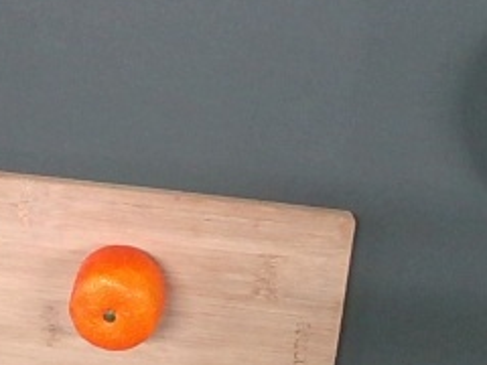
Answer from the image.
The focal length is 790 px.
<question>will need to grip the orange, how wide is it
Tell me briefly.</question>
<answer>Just about 67 mm.</answer>
